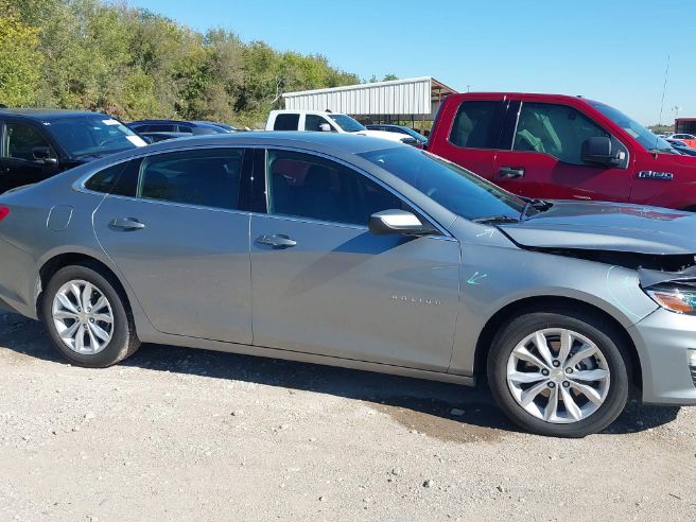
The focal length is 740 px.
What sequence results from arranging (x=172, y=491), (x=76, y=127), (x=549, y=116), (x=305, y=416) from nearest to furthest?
(x=172, y=491) < (x=305, y=416) < (x=549, y=116) < (x=76, y=127)

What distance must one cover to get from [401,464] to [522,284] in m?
1.15

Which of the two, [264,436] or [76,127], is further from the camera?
[76,127]

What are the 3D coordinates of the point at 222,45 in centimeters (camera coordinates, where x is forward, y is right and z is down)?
(5692, -963, -1657)

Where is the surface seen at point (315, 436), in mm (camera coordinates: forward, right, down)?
(4135, -180, 981)

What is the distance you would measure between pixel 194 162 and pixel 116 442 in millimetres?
1877

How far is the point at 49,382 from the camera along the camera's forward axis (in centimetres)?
499

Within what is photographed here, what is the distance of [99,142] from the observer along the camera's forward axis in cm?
959

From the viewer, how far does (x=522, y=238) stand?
4127 millimetres

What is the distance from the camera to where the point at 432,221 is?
425 cm

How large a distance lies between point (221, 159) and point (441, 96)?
136ft

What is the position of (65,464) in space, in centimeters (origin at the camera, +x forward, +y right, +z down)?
(387, -146, 105)

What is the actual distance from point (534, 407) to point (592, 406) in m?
0.31

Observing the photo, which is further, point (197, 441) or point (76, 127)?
point (76, 127)

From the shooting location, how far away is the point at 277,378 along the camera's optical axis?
5015 millimetres

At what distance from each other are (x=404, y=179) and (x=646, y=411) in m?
2.03

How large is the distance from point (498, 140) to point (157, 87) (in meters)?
49.2

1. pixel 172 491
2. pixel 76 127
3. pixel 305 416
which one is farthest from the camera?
pixel 76 127

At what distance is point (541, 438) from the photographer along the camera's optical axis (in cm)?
405

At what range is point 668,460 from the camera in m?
3.80

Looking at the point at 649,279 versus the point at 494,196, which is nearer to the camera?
the point at 649,279

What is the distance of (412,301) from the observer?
13.8 ft

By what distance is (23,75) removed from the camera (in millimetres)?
30661
